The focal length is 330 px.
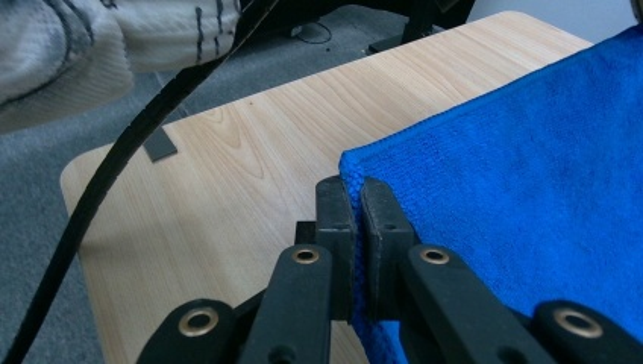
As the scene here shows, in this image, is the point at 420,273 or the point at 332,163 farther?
the point at 332,163

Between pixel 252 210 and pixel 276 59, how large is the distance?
1.32 meters

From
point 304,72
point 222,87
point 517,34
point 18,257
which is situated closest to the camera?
point 517,34

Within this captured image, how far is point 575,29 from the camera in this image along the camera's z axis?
4.144ft

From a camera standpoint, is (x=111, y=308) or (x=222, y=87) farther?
(x=222, y=87)

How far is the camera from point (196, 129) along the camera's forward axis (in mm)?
287

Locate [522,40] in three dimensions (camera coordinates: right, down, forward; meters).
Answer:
(0.260, -0.183, 0.422)

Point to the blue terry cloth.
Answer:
(522,182)

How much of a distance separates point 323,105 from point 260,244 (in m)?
0.16

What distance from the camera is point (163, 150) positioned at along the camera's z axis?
26.8 cm

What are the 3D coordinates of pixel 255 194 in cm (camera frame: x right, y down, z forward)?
(-4.8, 1.0, 24.5)

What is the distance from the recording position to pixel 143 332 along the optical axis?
0.18 metres

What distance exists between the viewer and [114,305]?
189 millimetres

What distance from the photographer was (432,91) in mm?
340

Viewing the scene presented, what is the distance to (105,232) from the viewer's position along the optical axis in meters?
0.22

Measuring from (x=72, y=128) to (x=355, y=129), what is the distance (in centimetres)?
125.7

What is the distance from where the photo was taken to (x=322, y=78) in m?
0.34

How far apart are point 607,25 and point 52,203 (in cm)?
193.7
